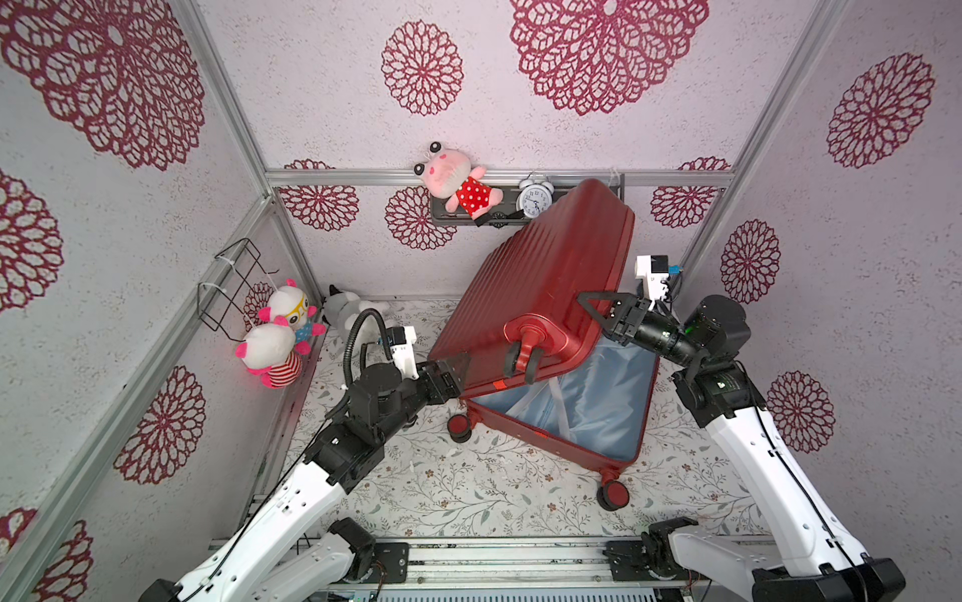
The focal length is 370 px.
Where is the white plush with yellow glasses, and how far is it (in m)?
(287, 306), 0.952 m
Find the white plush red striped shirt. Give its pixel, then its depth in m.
(266, 349), 0.867 m
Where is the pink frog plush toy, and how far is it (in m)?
(453, 178), 0.849 m
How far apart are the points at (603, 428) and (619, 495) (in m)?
0.18
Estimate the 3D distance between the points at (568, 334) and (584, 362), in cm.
5.3
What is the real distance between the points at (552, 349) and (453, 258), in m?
0.67
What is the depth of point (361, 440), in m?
0.54
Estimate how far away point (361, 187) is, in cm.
98.2
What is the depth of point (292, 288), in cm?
97.4
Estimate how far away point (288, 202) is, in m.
1.01
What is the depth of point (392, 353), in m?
0.60
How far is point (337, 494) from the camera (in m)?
0.49
